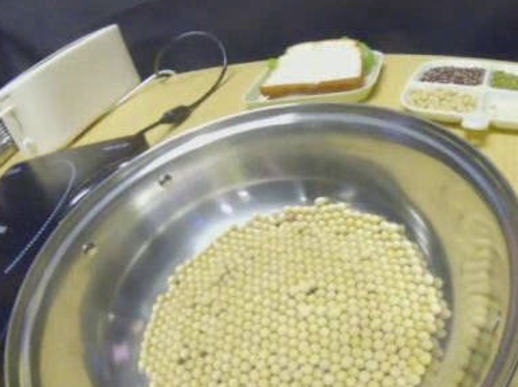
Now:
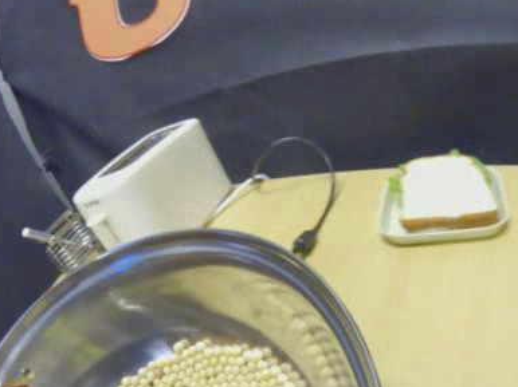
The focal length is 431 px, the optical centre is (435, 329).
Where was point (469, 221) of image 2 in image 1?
[328, 87]
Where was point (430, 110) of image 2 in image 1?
[339, 12]
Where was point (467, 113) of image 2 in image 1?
[376, 14]
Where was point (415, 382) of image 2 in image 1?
hidden
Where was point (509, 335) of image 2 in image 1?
hidden
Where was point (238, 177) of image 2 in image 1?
[146, 73]
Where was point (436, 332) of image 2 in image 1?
hidden
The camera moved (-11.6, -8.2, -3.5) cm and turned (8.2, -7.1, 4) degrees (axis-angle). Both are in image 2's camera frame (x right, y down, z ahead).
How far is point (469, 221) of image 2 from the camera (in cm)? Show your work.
In image 1: (328, 87)
Lens distortion: too large to triangulate
Depth ≈ 45.8 cm
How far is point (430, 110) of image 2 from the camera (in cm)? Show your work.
In image 1: (339, 12)
Lens distortion: too large to triangulate
Depth ≈ 62.2 cm
